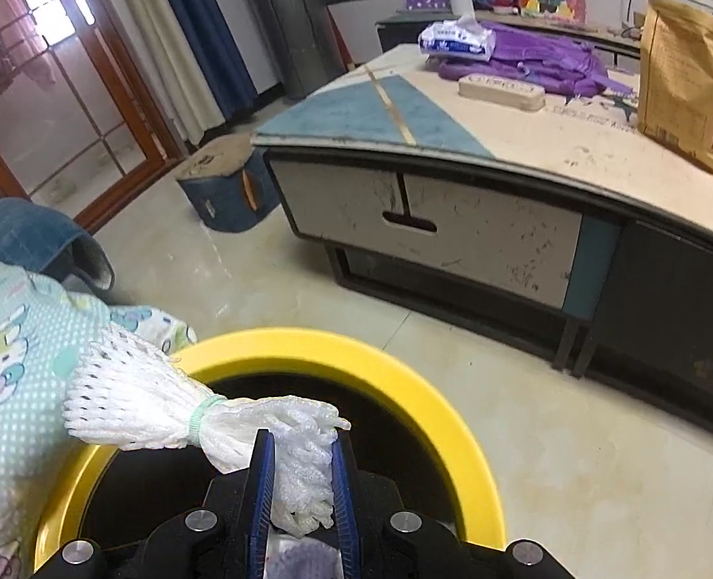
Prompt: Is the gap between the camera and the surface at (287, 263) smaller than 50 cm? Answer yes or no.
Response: no

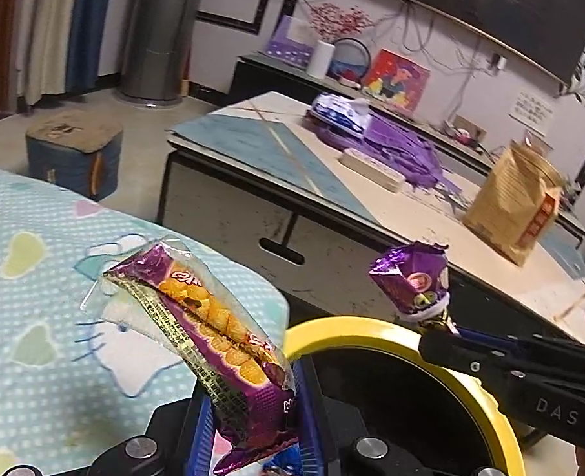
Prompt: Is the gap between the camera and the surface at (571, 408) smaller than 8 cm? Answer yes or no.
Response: no

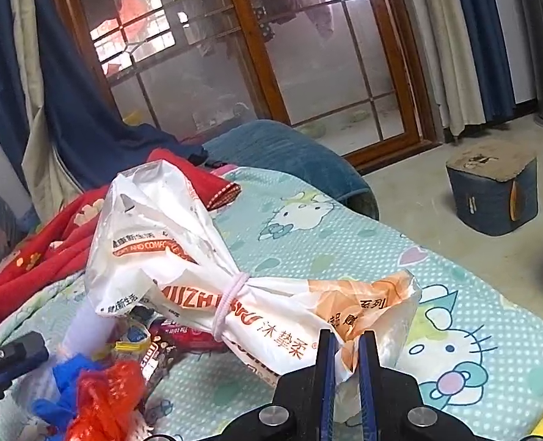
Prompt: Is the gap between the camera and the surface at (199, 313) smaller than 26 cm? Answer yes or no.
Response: yes

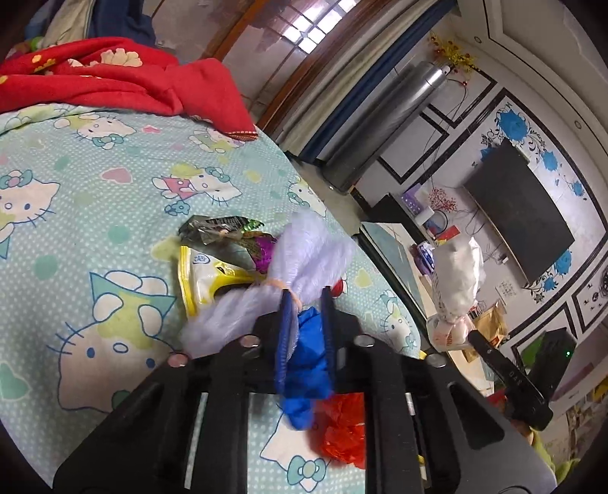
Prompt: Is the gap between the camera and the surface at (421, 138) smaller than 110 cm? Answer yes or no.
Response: no

